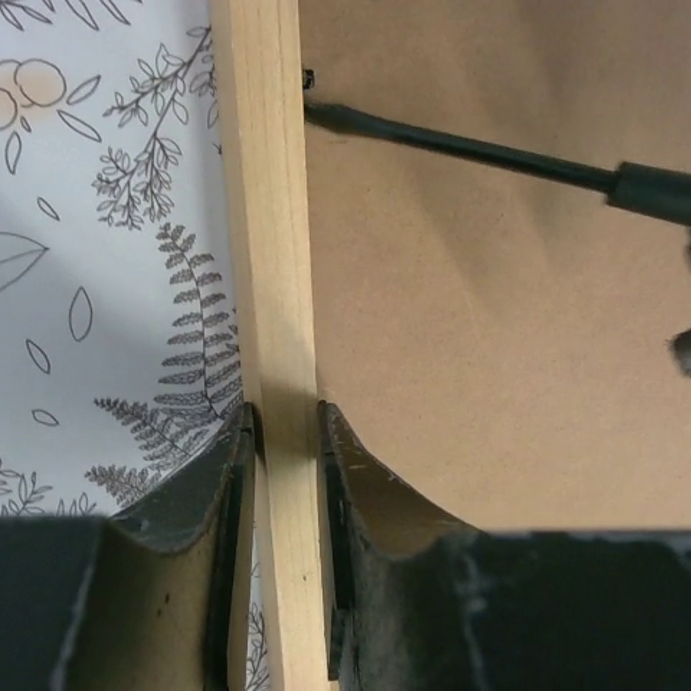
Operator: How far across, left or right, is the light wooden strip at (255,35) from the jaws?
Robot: 0.6 cm left
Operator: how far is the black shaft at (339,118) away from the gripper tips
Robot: 7.8 cm
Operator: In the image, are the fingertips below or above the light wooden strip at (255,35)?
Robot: below
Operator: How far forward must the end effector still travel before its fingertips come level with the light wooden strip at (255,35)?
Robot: 4.6 cm
